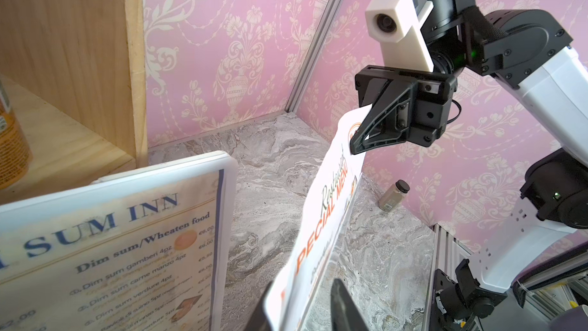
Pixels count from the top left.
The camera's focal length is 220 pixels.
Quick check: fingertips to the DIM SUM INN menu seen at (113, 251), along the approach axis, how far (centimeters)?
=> 4 cm more.
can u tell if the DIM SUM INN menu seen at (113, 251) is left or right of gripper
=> My answer: left.
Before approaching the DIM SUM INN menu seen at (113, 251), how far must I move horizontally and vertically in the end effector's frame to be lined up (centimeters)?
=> The gripper should go 13 cm to the left and 2 cm down.
